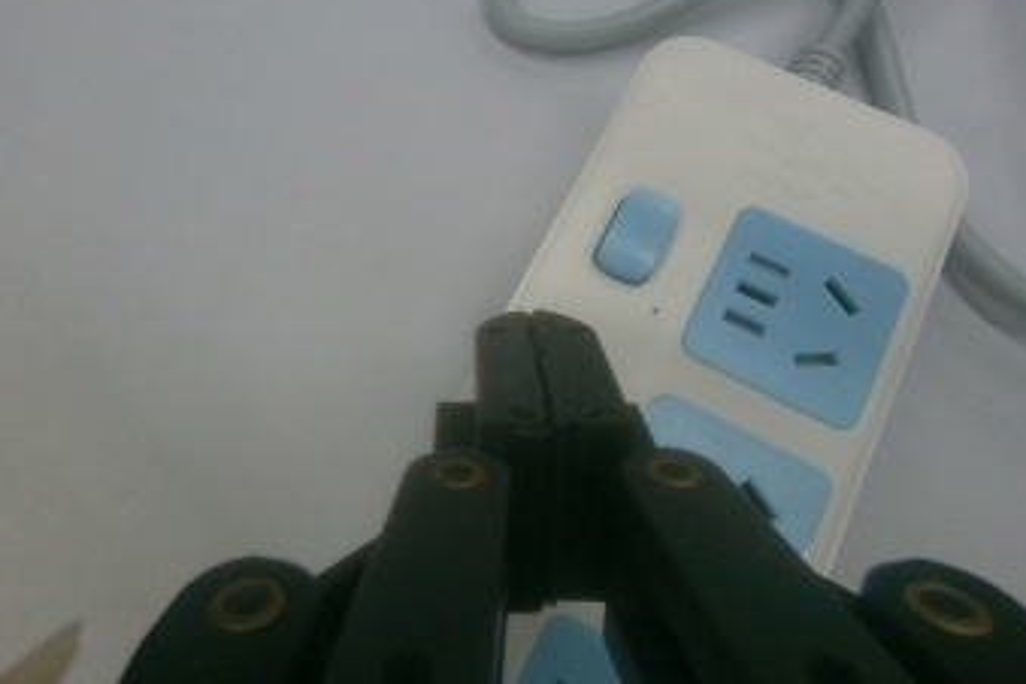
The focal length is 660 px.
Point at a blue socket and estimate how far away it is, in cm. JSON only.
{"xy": [794, 316], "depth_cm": 12.3}
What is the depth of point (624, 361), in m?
0.122
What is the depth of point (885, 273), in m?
0.125
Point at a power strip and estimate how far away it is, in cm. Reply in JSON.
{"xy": [767, 186], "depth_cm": 13.0}
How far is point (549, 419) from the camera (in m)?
0.077
